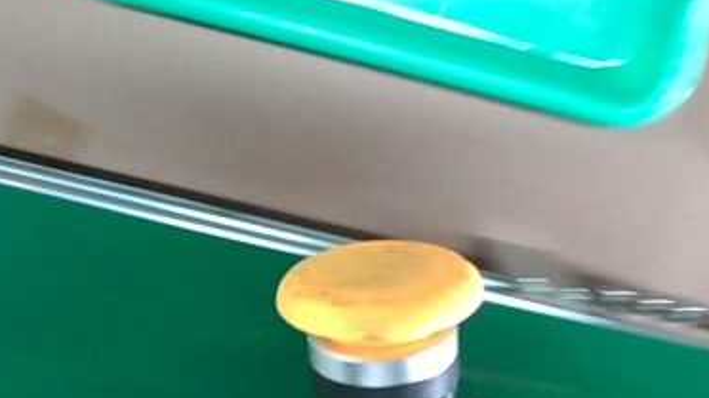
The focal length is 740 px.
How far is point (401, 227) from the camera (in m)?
0.33
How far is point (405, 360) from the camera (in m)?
0.14
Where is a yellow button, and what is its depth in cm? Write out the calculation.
Pixel: (376, 299)
Endpoints: (277, 299), (481, 299)
Span in pixels = 481 - 277 = 204 px
Physical span ≈ 4.1 cm
Depth = focal length · physical span / span in pixels = 740 · 4.1 / 204 = 14.9 cm
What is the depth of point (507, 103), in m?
0.31
